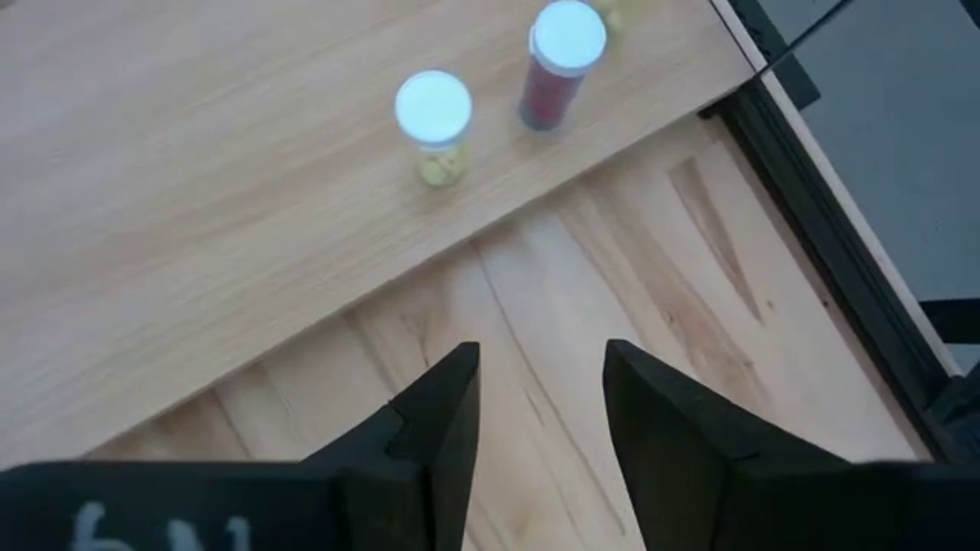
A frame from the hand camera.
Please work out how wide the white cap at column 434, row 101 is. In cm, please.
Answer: Just about 2.6cm.
